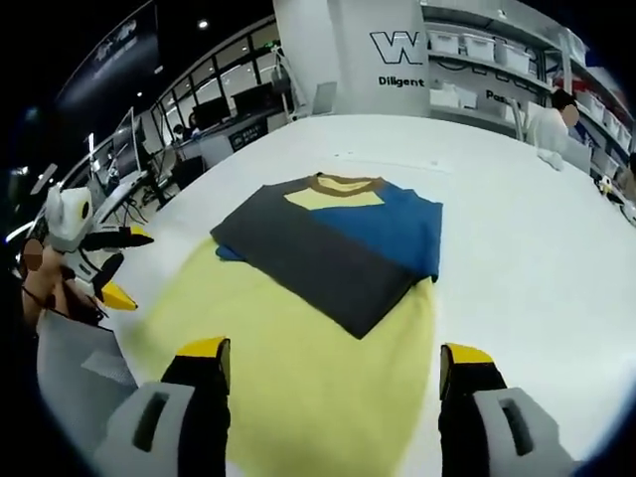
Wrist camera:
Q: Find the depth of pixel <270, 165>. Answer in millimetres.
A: Roughly 502 mm.
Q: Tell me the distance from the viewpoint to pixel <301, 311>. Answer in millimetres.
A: Depth: 198 mm.
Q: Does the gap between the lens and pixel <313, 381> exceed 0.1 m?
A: yes
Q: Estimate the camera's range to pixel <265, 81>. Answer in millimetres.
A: About 2549 mm.
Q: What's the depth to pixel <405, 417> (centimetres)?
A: It's roughly 11.3 cm from the lens.
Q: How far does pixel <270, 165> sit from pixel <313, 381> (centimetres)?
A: I'd say 50.1 cm.
